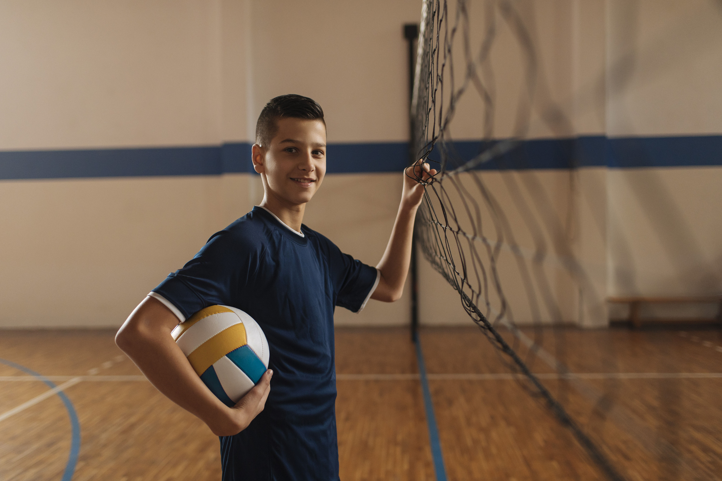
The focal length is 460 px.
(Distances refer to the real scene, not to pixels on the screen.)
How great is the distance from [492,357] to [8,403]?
341 centimetres

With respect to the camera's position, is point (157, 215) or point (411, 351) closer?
point (411, 351)

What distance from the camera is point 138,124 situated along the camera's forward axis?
4.91m

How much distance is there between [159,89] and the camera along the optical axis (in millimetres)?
4877

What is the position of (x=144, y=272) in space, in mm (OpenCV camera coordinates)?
(-2322, 339, 4935)

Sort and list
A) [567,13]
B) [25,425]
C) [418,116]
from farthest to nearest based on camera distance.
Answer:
[567,13]
[418,116]
[25,425]

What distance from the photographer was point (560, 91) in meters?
4.57

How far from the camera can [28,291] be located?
494 centimetres

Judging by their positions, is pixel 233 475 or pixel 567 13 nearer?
pixel 233 475

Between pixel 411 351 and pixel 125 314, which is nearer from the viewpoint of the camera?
pixel 411 351

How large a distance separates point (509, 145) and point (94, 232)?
171 inches

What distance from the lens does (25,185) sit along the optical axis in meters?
4.94

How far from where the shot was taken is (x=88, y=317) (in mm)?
4940

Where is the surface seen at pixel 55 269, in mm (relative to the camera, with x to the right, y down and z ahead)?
(-3273, 313, 4937)

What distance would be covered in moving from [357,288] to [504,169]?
144 inches

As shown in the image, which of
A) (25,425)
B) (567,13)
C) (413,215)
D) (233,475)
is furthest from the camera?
(567,13)

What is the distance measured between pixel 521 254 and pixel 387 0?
9.53 feet

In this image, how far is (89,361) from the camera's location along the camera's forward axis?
384cm

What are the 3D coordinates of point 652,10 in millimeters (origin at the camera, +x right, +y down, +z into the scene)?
(2489, -1964, 3926)

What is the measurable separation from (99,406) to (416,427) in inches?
77.5

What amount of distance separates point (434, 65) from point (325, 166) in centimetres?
334

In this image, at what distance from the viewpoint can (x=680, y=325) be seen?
4.54 metres

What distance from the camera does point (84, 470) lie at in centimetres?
211
